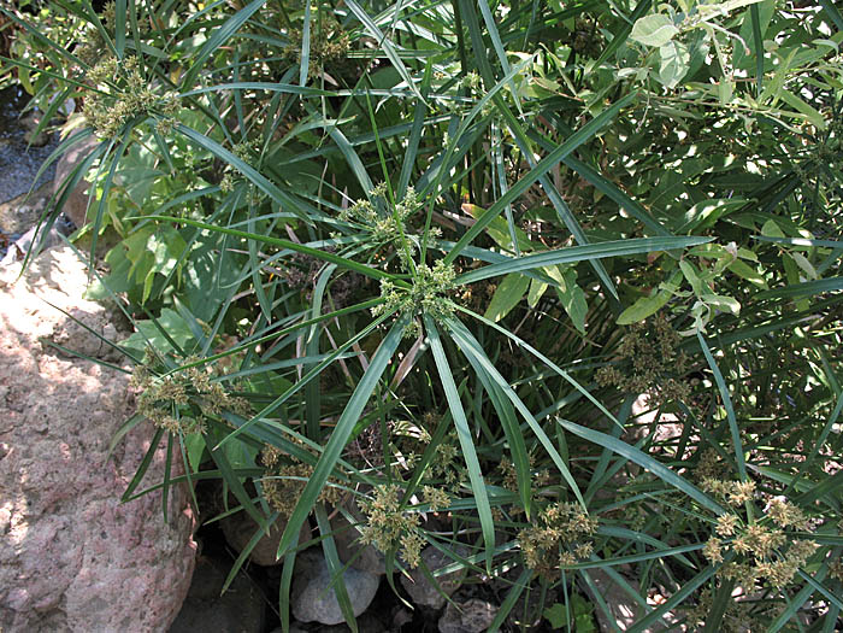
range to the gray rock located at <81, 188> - 120.6 centimeters
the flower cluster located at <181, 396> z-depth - 75.0 centimeters
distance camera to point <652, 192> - 82.1 centimeters
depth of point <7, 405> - 91.5 centimeters
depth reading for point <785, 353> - 94.9 centimeters
